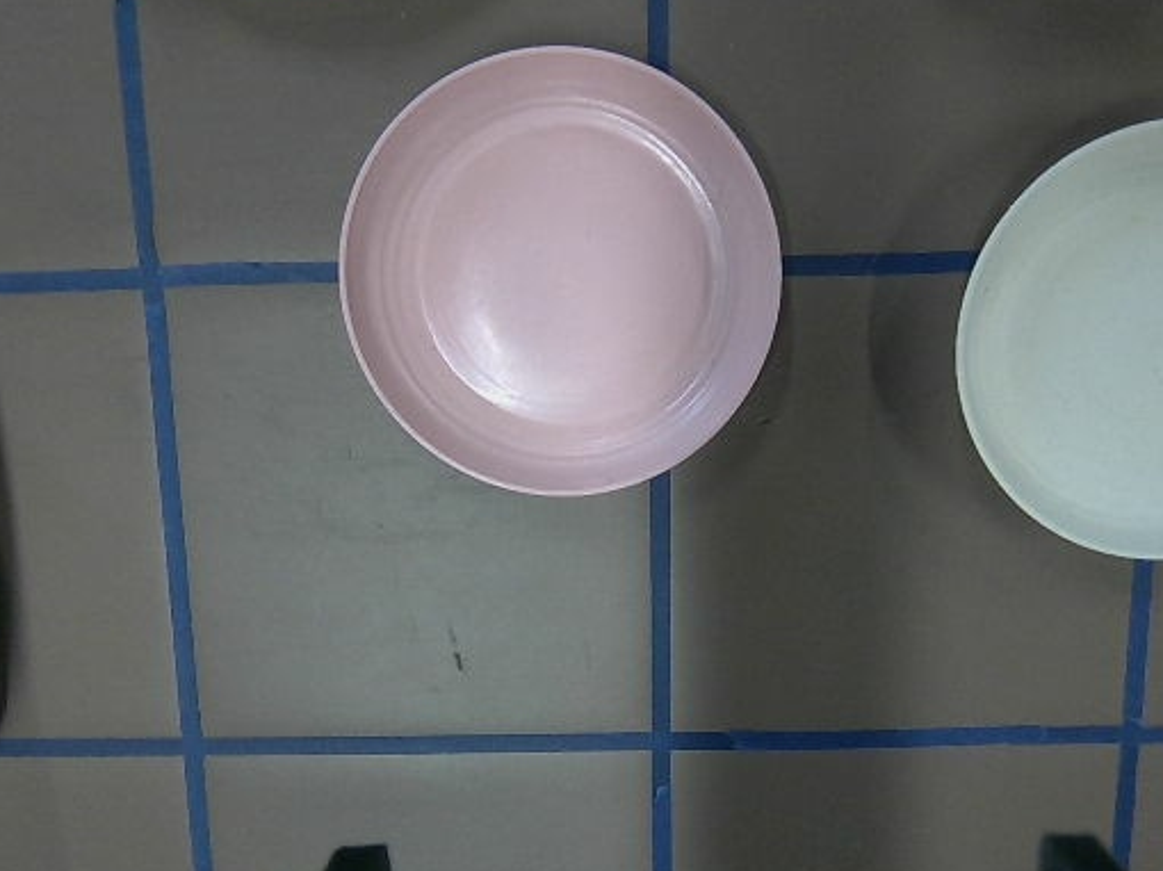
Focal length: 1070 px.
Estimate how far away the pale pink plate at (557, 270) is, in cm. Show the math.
Real span ≈ 20.6 cm
Edges: (560, 46), (560, 495)
Span in the image = 495 - 46 = 449 px
Distance = focal length * real span / span in the image = 1070 * 20.6 / 449 = 49.1 cm
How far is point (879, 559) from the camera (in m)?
0.536
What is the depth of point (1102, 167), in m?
0.478
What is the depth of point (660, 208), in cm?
49.8
